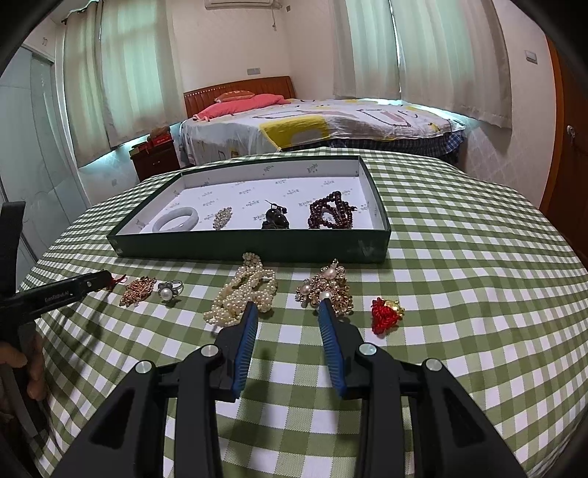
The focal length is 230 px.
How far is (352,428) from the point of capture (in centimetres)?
9.0

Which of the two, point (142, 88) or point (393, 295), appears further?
point (142, 88)

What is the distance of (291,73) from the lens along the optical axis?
7.316 feet

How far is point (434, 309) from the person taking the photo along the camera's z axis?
0.456 ft

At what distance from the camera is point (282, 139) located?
1.879 ft

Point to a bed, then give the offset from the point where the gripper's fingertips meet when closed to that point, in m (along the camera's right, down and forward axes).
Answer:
(312, 125), offset (0.076, -0.413, 0.460)

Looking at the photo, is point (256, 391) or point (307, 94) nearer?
point (256, 391)

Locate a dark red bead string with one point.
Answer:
(331, 213)

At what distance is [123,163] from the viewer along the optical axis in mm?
1842

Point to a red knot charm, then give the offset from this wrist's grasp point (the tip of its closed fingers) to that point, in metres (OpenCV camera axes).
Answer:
[386, 314], offset (0.063, 0.004, 0.003)

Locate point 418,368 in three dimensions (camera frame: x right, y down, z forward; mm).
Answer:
(50, 44, 66)

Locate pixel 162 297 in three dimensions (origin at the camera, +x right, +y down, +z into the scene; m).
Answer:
(-0.106, 0.038, 0.170)

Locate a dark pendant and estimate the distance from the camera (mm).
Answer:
(275, 218), 240 mm

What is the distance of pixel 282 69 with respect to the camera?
2.197 m

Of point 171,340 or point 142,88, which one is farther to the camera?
point 142,88

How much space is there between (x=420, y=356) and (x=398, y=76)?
1.966 metres

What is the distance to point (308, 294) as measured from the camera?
0.162m

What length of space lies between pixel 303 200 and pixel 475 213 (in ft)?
0.821

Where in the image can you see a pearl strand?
(244, 294)

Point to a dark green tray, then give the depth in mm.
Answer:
(254, 245), 192 mm

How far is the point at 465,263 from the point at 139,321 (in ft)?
1.007

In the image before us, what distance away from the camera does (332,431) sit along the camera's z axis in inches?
3.56

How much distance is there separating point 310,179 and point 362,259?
19.8 cm
